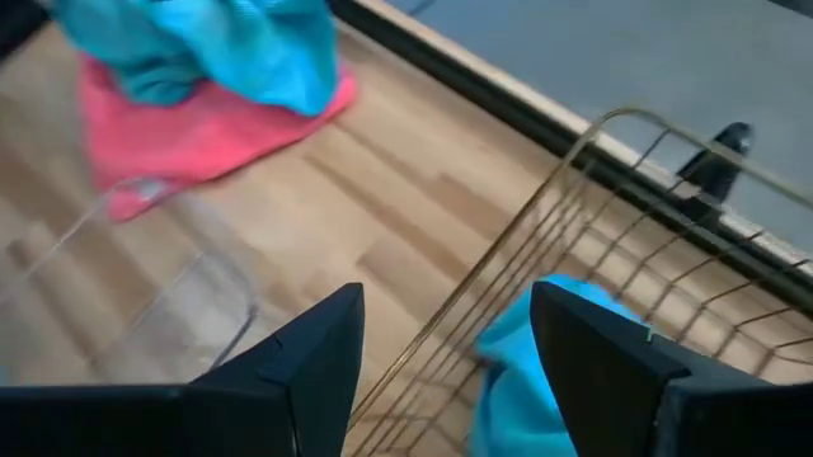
[request] If the arm reached for the image centre instead of the pink towel seen at x=179, y=145, which way would it be off from the pink towel seen at x=179, y=145, left or right?
[reply] right
[request] Should the camera swing right or left to bring the blue towel seen at x=249, y=43 toward the centre of the view?
[reply] left
